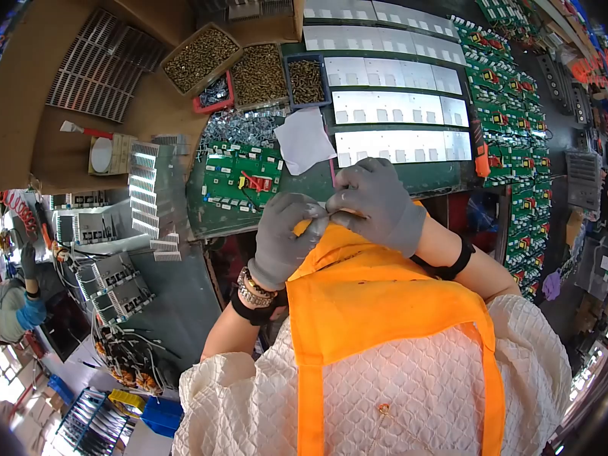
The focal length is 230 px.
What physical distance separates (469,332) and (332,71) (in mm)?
585

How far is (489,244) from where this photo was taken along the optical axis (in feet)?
3.565

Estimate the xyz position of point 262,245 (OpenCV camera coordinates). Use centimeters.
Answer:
(-5.5, 2.3, 30.4)

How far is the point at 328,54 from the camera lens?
1.578ft

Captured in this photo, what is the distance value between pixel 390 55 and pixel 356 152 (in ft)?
1.060

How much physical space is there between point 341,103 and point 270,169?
0.239 metres

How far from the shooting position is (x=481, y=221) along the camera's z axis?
937 mm

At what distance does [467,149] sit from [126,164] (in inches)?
37.87

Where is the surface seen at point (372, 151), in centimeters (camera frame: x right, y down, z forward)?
(16.9, -18.8, 53.7)

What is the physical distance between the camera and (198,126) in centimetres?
50.2

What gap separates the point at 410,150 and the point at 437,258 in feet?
1.204

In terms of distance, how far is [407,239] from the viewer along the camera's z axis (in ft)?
0.905

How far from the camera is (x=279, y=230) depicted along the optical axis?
0.930 ft

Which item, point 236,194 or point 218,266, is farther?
point 218,266

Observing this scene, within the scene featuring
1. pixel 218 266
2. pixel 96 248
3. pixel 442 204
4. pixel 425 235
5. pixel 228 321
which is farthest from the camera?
pixel 442 204

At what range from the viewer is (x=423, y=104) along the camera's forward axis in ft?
1.662

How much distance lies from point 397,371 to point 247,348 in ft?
0.849

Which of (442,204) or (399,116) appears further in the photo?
(442,204)

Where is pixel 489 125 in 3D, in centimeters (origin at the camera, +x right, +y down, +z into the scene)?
(63.0, -34.0, 54.5)

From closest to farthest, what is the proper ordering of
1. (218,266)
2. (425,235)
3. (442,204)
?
(425,235)
(218,266)
(442,204)

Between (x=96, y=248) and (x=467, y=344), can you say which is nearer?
(x=467, y=344)

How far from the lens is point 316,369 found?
174mm

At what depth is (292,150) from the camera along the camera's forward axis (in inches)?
20.55
